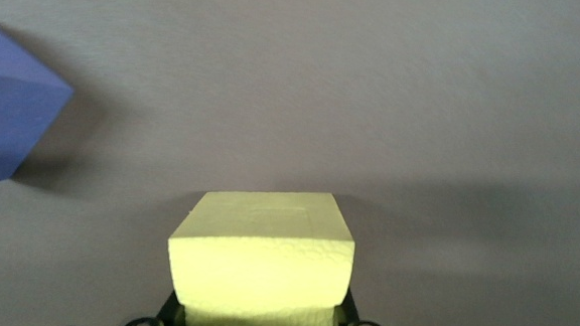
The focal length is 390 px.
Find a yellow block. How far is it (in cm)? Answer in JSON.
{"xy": [262, 261], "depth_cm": 12.1}
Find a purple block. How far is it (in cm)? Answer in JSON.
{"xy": [14, 97], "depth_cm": 15.7}
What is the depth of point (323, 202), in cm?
16.5
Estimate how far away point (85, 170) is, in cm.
20.0
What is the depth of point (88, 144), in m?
0.20
